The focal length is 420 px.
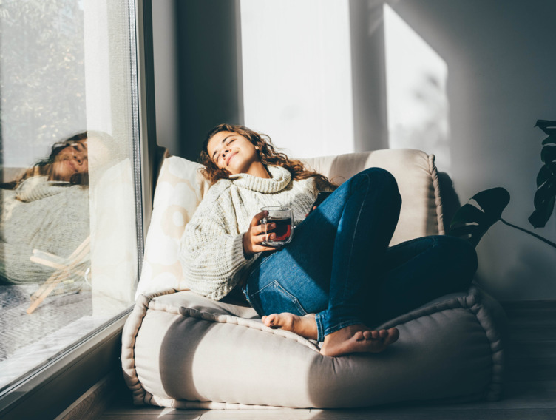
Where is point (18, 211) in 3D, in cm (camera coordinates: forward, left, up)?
(92, 57, 0)

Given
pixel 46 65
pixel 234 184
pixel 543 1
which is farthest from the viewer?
pixel 543 1

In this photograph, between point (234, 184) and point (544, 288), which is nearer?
point (234, 184)

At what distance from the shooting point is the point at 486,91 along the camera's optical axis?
7.20ft

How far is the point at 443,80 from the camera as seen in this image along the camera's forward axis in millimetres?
2215

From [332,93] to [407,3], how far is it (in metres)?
0.61

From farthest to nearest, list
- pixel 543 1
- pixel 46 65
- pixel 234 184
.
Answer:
1. pixel 543 1
2. pixel 234 184
3. pixel 46 65

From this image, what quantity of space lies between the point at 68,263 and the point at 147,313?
0.26 meters

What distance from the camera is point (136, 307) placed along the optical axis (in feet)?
4.07

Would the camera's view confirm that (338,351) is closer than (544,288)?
Yes

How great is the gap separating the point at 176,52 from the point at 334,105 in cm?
91

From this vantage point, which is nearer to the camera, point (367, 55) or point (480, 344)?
point (480, 344)

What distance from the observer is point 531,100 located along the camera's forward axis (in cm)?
217

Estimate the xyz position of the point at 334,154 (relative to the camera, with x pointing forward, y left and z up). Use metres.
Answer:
(2.28, -0.31, 0.31)

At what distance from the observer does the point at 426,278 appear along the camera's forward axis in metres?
1.26

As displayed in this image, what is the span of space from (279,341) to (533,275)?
171cm

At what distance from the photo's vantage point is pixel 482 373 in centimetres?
111

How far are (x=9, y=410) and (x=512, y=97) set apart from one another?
2.43 m

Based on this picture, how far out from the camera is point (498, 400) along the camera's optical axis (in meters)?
1.14

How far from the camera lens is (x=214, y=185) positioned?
166 centimetres

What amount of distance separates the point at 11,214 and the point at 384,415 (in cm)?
102

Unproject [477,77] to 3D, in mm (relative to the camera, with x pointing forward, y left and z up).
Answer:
(2193, -1052, 698)

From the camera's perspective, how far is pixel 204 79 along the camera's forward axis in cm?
232
